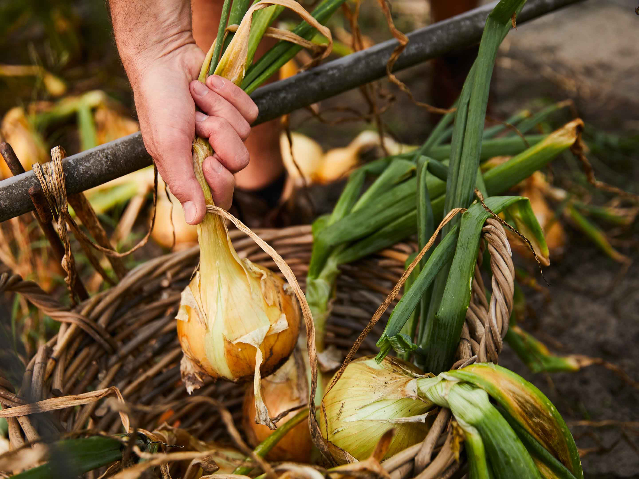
Prompt: Tell me the distance from the camera to the onion located at (233, 310).
A. 0.284 m
B. 0.467 m
C. 0.172 m
Response: B

Prompt: The point at (336, 241) vs the point at (193, 121), which is nearer the lens?
A. the point at (193, 121)
B. the point at (336, 241)
Response: A

Prompt: how far the onion located at (233, 310) from the point at (237, 313)
Response: 0.004 m.

Prompt: Please tell me the depth of the point at (237, 313) as seen from the camera.
A. 0.229 m
B. 0.466 m
C. 0.948 m
Response: B

Prompt: What distance separates the point at (54, 359) from the camera?
A. 0.162 m
B. 0.882 m
C. 0.285 m
D. 0.501 m
Response: D

Prompt: Give an estimate of the distance between the point at (54, 359) and the point at (193, 121).
A. 0.206 m
B. 0.100 m
C. 0.069 m
D. 0.143 m
Response: A

